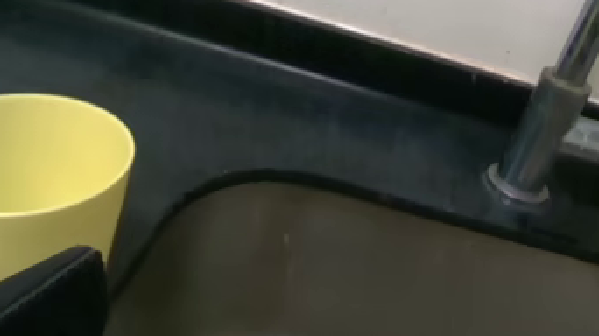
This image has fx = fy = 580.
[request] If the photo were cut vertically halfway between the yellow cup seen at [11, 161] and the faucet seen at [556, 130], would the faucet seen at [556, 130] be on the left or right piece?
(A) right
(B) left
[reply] (A) right
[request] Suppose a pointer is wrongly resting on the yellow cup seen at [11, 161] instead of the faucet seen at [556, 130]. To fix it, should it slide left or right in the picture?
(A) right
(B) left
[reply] (A) right
